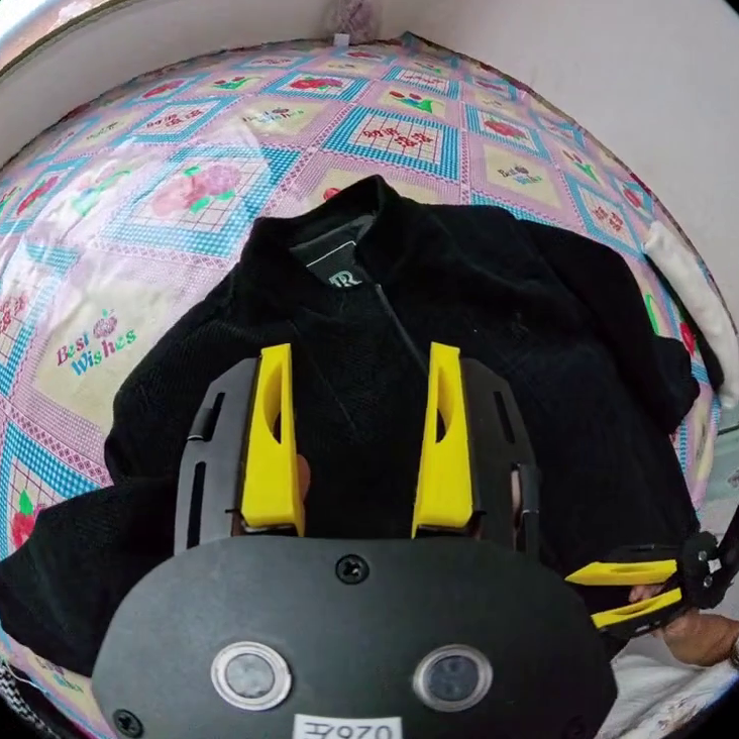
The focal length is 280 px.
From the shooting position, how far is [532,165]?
16.42 inches

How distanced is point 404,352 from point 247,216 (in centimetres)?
23.0

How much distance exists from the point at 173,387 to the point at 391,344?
16.8 centimetres

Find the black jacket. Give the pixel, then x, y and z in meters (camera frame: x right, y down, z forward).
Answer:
(479,344), at (0.096, -0.021, 0.238)

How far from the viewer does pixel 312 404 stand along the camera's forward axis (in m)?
0.199

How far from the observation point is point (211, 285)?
0.239 meters

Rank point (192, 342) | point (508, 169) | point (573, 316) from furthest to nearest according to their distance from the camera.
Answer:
point (508, 169)
point (573, 316)
point (192, 342)

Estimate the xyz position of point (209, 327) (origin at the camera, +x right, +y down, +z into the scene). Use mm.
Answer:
(-122, -31, 194)

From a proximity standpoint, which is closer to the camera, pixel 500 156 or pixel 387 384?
pixel 387 384

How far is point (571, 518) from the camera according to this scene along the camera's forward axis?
0.197 metres

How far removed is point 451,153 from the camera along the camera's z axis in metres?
0.375

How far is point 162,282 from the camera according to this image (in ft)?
0.762

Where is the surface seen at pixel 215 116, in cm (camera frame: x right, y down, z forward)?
(-28.5, -46.2, 34.5)

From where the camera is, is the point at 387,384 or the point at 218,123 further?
the point at 218,123

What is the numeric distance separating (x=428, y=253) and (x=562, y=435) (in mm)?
205

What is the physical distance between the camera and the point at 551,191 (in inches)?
15.51

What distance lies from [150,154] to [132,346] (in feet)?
1.211

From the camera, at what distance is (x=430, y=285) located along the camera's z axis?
0.244 m
